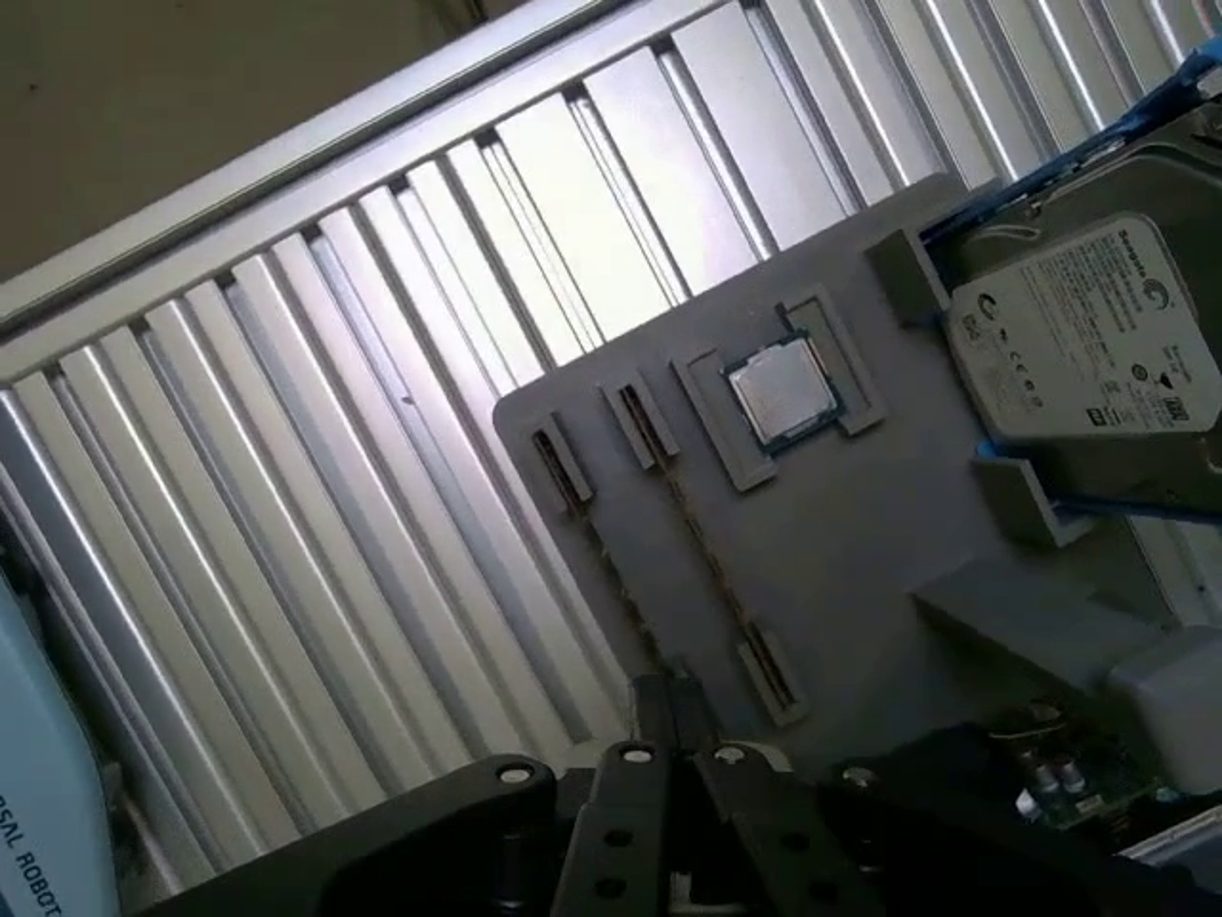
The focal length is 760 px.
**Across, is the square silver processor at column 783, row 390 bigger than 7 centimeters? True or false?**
false

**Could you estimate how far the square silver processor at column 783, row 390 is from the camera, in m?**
0.285 meters

